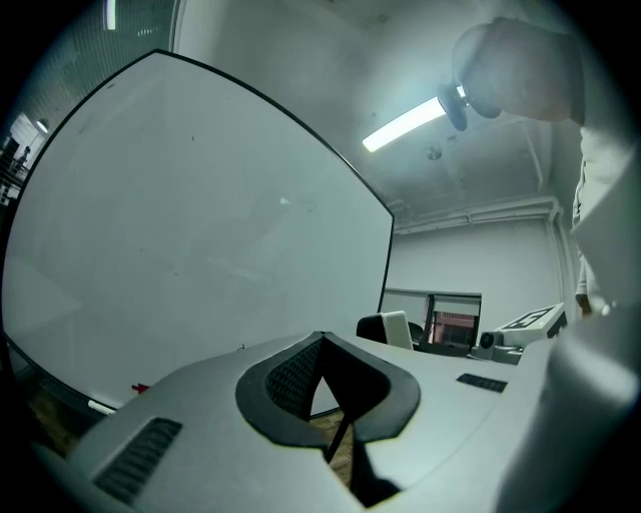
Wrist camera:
What's the depth to the whiteboard seen at (181,231) in centimeters?
Answer:
Approximately 22.0 centimeters.
I'm trying to tell which is farther from the camera, point (293,150) or point (398,226).
Answer:
That's point (398,226).
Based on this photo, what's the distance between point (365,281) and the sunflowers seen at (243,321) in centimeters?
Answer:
No sunflowers in view, so I can't say.
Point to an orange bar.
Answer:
This photo doesn't show any orange bar.
Distance from camera: which is greater, point (292,209) or point (447,200)?
Answer:
Point (447,200), I'd say.
